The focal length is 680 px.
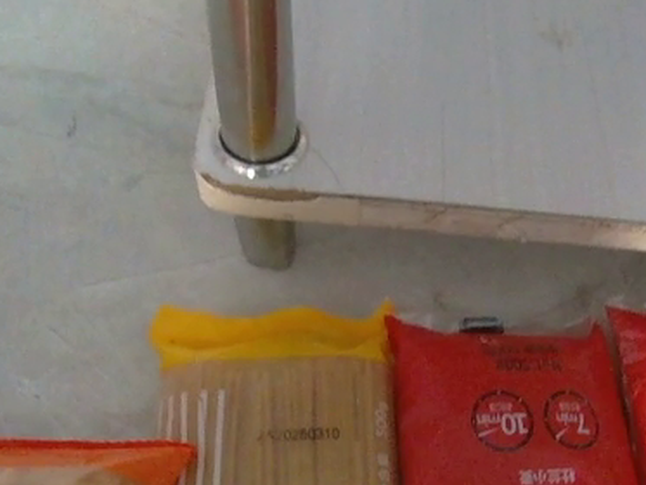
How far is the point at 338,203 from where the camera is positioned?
22.7cm

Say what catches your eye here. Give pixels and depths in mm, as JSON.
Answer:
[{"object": "shelf", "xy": [584, 68], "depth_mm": 260}]

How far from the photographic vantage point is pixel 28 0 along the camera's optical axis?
1.193 ft

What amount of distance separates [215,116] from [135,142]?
3.54 inches

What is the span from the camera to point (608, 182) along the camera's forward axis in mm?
230

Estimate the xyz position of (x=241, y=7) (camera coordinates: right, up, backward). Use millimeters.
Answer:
(-21, 61, -187)

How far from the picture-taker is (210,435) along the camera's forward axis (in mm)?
217

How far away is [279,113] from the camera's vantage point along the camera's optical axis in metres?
0.213

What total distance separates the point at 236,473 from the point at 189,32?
0.761 ft

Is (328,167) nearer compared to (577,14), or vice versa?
(328,167)

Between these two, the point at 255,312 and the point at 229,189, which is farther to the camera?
the point at 255,312

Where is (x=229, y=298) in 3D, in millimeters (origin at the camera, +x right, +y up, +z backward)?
(-37, -23, -274)

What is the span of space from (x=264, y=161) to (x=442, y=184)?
0.193 feet

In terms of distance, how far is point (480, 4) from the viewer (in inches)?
10.91

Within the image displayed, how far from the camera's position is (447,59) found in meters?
0.259

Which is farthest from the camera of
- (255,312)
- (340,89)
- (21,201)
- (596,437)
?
(21,201)

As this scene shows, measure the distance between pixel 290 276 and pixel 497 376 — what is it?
0.097 m

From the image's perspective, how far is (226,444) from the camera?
0.216 m
